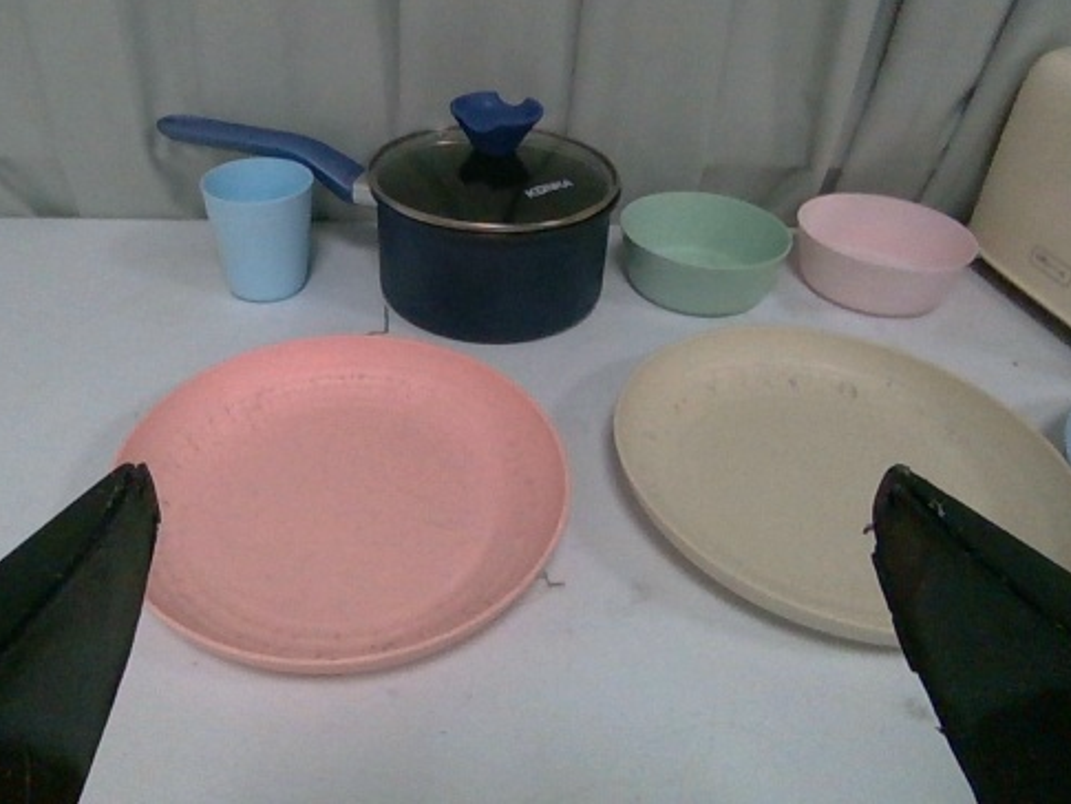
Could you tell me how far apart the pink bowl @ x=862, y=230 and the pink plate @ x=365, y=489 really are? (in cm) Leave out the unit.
45.5
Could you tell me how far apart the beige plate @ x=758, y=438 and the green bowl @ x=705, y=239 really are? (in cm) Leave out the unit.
22.2
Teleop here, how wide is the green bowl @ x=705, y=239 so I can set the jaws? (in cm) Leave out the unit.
10.9
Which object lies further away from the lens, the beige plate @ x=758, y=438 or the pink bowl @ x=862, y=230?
pink bowl
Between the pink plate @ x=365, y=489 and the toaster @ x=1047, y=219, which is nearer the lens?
pink plate
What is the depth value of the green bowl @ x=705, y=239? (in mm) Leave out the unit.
674
